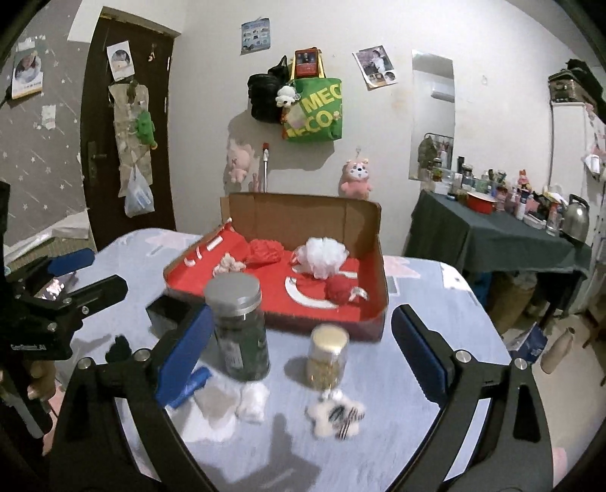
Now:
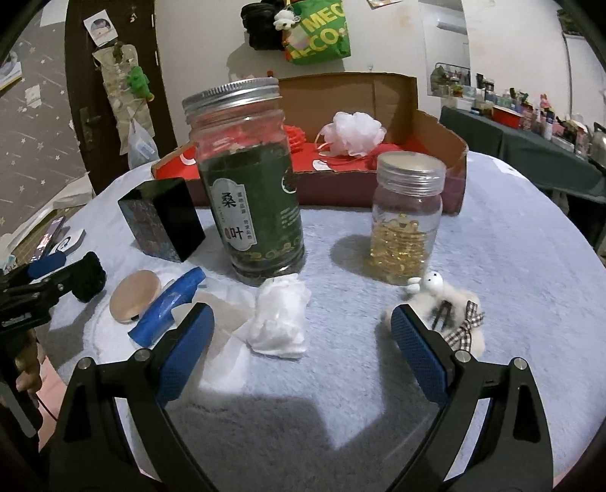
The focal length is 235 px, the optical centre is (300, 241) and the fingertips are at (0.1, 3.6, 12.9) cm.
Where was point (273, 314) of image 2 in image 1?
[250, 403]
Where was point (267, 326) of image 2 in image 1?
[246, 408]
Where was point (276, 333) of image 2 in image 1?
[251, 412]
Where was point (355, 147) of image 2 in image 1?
[319, 270]
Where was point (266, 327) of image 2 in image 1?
[246, 410]
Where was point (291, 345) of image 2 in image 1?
[258, 418]
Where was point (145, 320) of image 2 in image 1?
[176, 394]
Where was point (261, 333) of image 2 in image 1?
[243, 411]
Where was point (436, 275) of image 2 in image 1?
[338, 392]
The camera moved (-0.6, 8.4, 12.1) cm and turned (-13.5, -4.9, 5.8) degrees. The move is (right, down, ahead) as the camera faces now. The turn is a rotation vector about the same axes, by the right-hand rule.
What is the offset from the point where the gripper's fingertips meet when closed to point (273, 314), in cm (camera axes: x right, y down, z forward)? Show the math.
In image 1: (250, 403)
Lens distortion: too large to triangulate
Estimated depth ≈ 12.0 cm
Right of the camera = (x − centre x) × depth / focal length = (273 − 300) × 12.0 / 235 = -1.4 cm
Down from the camera = (y − centre y) × depth / focal length = (314 − 241) × 12.0 / 235 = 3.7 cm
From the fingertips = (right, down, depth) − fingertips = (-1.4, 3.7, 12.0) − (0.1, 3.6, 12.9) = (-1.5, 0.1, -0.9) cm
Between the fingers? yes
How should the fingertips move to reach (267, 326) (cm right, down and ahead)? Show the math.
In image 1: (246, 408)
Lens distortion: too large to triangulate
Estimated depth ≈ 11.5 cm
Right of the camera ≈ -1.7 cm
Down from the camera ≈ 4.4 cm
From the fingertips = (right, down, depth) − fingertips = (-1.7, 4.4, 11.5) − (0.1, 3.6, 12.9) = (-1.8, 0.8, -1.4) cm
Between the fingers? yes
